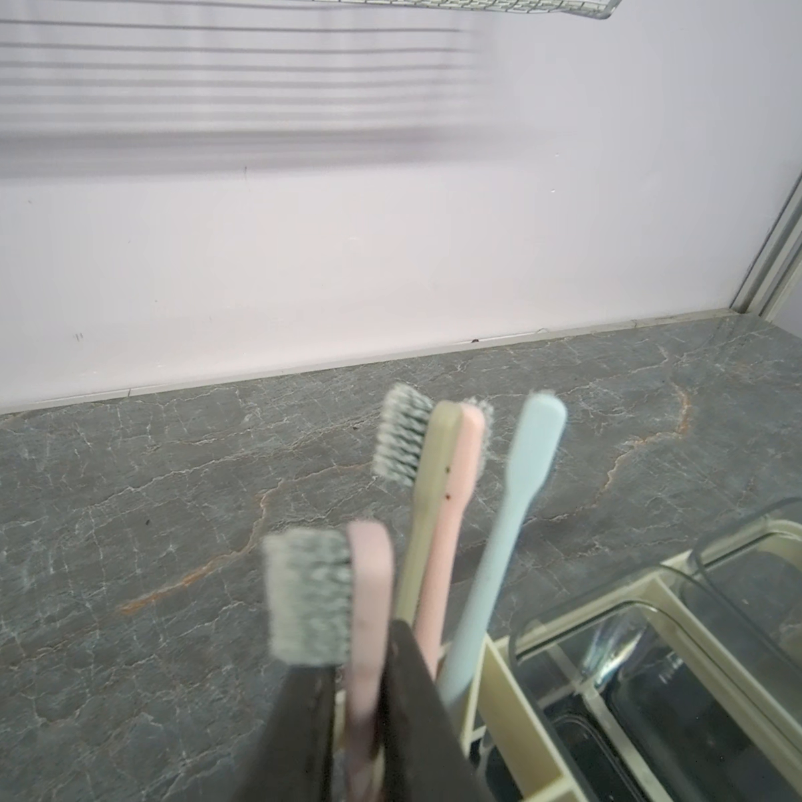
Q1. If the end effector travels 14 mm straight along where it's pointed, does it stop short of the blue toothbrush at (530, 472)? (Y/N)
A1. Y

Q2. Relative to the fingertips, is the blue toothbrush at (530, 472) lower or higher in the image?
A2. higher

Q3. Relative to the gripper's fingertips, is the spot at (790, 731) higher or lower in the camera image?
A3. lower

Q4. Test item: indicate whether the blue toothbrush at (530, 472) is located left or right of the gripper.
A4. right

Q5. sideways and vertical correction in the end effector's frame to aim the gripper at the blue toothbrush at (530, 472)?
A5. right 45 mm; up 22 mm

